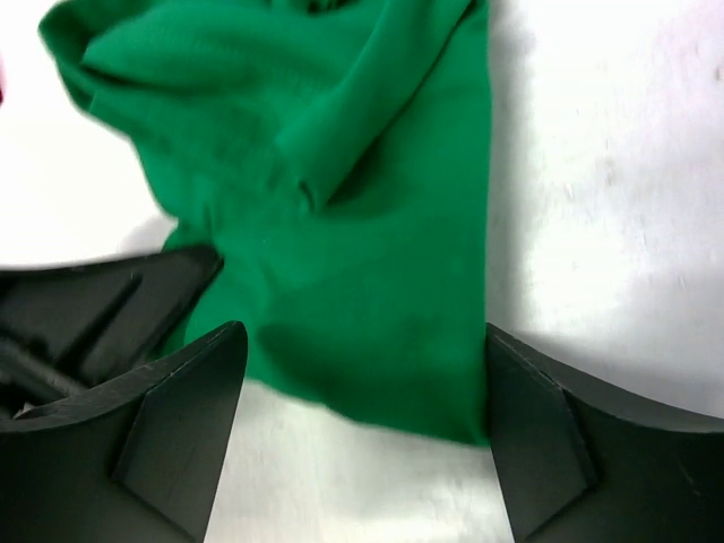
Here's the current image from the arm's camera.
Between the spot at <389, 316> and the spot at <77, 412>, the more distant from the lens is the spot at <389, 316>.
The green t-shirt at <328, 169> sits 151 millimetres from the camera.
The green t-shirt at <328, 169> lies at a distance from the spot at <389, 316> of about 54 millimetres.
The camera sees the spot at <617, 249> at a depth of 129 millimetres.
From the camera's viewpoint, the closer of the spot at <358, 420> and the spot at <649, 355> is the spot at <649, 355>.
